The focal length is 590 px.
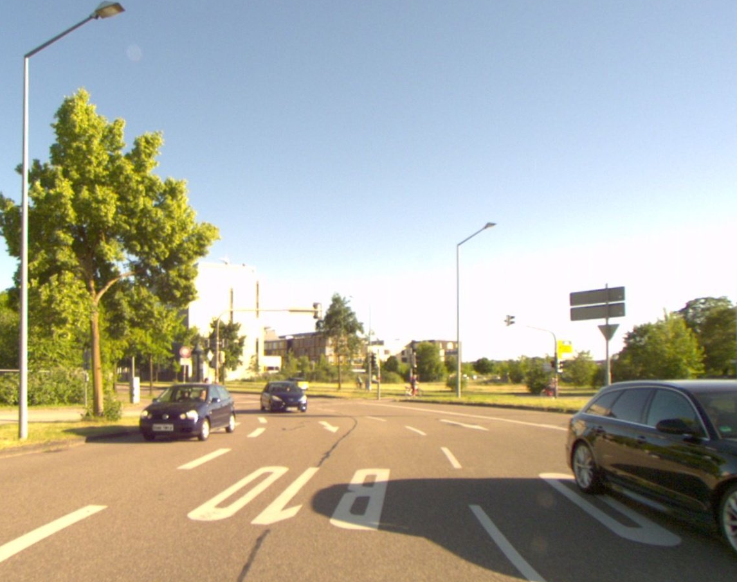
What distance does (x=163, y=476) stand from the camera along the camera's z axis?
905cm

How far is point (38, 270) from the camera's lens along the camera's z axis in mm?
15639

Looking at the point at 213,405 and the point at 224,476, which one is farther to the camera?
the point at 213,405

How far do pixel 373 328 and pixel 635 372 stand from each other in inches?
988

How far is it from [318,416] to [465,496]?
17671 mm

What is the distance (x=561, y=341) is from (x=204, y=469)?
43074mm

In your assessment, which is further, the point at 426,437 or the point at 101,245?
the point at 101,245

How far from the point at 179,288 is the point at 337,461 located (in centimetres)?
1118

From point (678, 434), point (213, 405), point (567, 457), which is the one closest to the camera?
point (678, 434)

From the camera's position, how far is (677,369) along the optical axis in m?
55.3

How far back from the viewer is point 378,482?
9054 millimetres

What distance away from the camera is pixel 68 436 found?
46.5 ft

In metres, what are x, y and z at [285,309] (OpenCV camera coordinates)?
(-4.85, 1.07, 32.87)

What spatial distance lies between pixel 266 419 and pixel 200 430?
10.4 m

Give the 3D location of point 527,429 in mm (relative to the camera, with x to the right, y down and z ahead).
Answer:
(4679, 4343, 19102)

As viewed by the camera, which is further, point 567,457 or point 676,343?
point 676,343

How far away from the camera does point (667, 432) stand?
7.23 m

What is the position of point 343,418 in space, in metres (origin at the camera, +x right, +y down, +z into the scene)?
(-1.14, 5.21, 23.81)

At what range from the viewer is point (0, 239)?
15.8m

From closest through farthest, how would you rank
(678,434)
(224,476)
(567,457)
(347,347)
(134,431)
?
1. (678,434)
2. (567,457)
3. (224,476)
4. (134,431)
5. (347,347)

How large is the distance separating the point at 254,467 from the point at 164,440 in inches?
209

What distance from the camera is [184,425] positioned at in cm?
1317

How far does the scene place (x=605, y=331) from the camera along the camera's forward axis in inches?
1008
